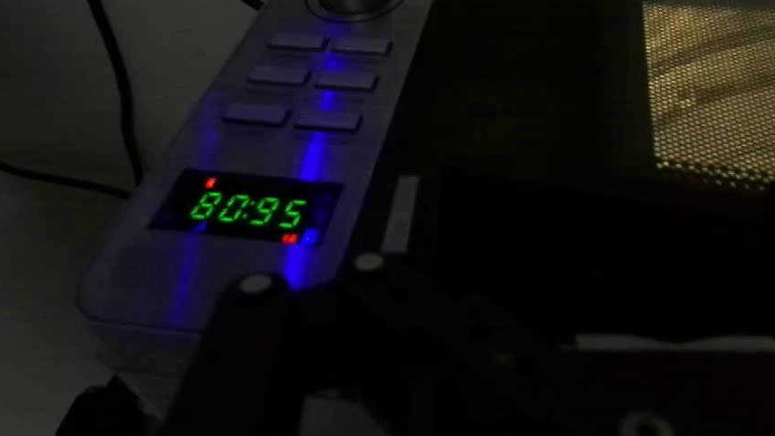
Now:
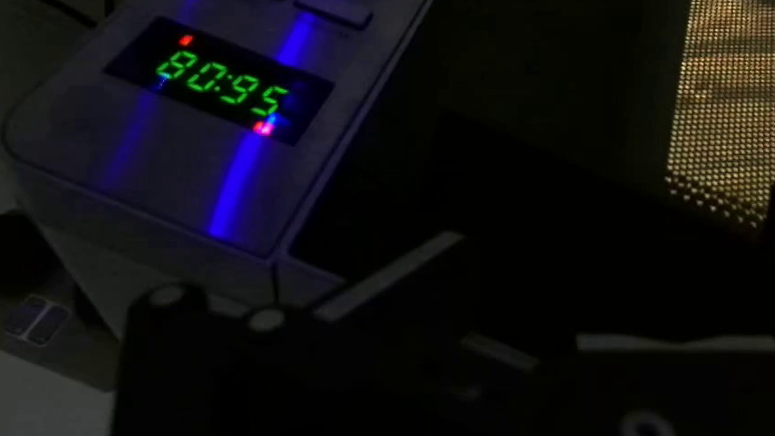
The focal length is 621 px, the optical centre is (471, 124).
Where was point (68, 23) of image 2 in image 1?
[105, 201]
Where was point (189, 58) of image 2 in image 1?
[215, 196]
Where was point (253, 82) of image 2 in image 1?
[274, 201]
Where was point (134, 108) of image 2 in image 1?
[180, 251]
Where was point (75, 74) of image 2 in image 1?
[126, 236]
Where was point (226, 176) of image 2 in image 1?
hidden
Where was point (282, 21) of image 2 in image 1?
[287, 143]
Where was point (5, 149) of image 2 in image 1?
[82, 314]
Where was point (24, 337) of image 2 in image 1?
out of view
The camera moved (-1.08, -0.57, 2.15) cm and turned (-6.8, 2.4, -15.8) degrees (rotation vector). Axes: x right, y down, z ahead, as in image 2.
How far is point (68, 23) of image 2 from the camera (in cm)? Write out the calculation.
Same point in image 1: (105, 201)
Lens distortion: small
With the camera's turn undone = (105, 201) rotated by (6.8, -2.4, 15.8) degrees = (71, 20)
Shift in x = 71 - 68 = 3 px, too small to triangulate
Depth by eye ≈ 54.5 cm
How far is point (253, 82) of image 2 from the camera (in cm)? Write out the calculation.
Same point in image 1: (274, 201)
Lens distortion: small
With the camera's turn undone = (274, 201) rotated by (6.8, -2.4, 15.8) degrees = (242, 68)
Shift in y = 68 - 82 = -14 px
Pixels from centre = 68 - 124 = -56 px
Depth = (focal length * move down - pixels from centre * move ahead) / shift = (621 * (-0.57) - (-56) * 2.15) / (-14) = (-353.97 - (-120.4)) / (-14) = -233.57 / (-14) = 16.7 cm
